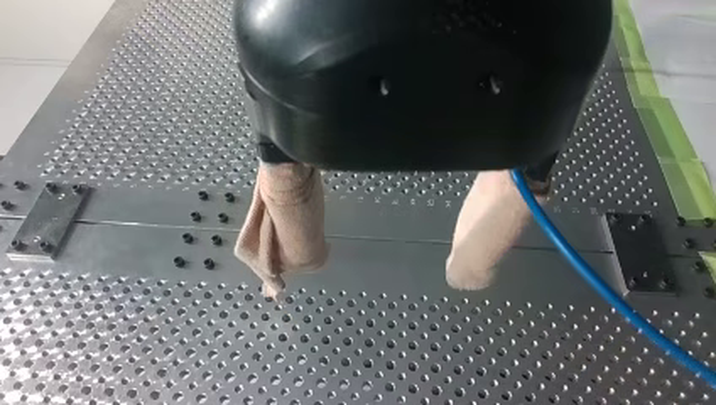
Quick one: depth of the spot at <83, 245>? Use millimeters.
538 millimeters

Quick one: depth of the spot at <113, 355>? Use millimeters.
463 millimeters

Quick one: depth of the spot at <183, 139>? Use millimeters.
642 millimeters

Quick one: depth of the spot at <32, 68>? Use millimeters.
775 millimeters

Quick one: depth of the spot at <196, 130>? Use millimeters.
651 millimeters

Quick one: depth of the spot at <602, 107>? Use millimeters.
684 millimeters

